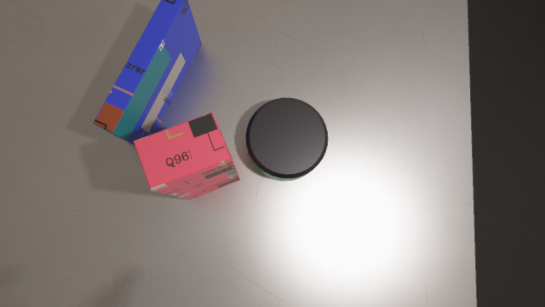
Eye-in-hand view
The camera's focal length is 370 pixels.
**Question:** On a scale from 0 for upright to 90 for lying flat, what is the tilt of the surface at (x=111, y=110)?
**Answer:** ~90 degrees

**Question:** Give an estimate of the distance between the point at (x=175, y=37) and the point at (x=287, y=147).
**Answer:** ~15.0 centimeters

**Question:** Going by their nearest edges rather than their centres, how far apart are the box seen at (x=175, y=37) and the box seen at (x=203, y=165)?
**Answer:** ~4.1 centimeters

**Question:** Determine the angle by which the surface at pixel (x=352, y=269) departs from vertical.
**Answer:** ~90 degrees

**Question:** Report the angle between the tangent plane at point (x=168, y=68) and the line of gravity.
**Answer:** ~0 degrees

